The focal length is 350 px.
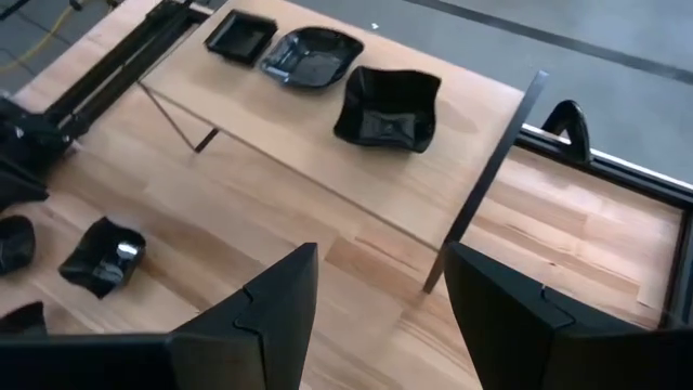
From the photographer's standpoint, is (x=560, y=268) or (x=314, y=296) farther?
(x=560, y=268)

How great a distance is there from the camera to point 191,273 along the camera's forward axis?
0.463 m

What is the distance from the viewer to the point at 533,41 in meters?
1.725

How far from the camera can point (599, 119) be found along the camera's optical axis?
150.3 centimetres

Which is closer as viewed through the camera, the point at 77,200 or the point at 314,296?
the point at 314,296

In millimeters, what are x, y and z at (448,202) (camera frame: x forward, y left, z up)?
(317, -87, -6)

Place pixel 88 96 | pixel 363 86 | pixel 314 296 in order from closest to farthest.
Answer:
pixel 314 296, pixel 363 86, pixel 88 96

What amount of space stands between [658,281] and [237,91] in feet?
1.773

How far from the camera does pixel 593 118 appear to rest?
59.28 inches

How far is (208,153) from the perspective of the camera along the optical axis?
0.544 meters

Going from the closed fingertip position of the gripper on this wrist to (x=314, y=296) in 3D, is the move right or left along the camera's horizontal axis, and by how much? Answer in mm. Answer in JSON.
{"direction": "left", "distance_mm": 21}

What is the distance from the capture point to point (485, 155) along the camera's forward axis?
1.094 feet

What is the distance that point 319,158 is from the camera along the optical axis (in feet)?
1.144

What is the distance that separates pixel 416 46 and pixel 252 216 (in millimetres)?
1567

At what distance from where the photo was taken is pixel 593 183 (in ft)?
1.546

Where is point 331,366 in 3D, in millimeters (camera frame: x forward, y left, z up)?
(402, 24, -198)

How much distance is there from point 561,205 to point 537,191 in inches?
1.34

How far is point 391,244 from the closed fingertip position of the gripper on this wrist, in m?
0.354

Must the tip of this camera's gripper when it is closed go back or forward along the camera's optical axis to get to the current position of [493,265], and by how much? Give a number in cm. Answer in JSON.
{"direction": "back", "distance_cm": 2.3}

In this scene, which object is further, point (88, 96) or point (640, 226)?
point (88, 96)

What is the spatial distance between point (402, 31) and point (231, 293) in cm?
173.6

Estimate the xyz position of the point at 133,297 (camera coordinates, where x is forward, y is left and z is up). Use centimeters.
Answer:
(45.6, 28.8, -13.4)

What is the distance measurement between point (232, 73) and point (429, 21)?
67.69 inches

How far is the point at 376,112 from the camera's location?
0.355m

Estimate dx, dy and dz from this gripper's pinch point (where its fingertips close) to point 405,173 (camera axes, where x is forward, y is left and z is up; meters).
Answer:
(0.224, -0.039, 0.039)

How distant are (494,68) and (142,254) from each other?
1682mm

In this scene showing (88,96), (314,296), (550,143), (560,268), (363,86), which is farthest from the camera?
(88,96)
